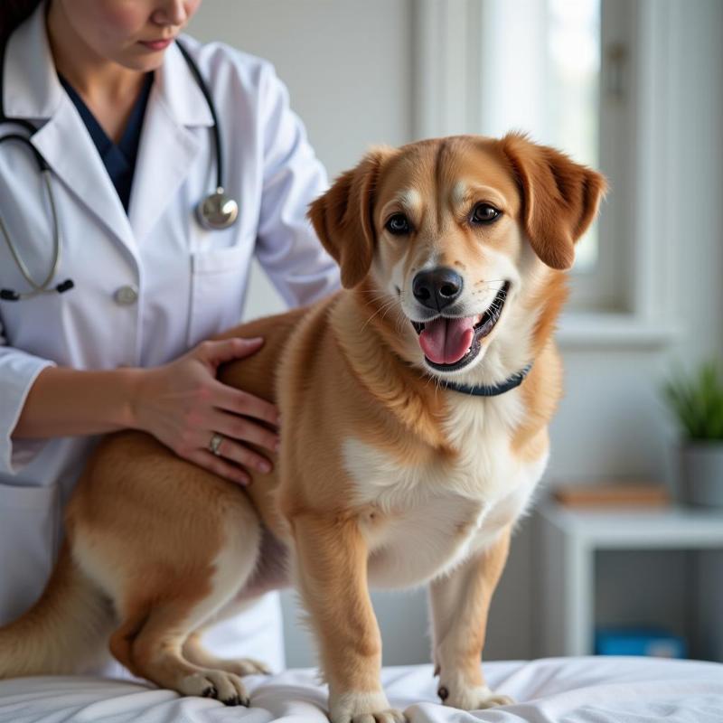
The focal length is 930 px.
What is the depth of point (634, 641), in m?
2.33
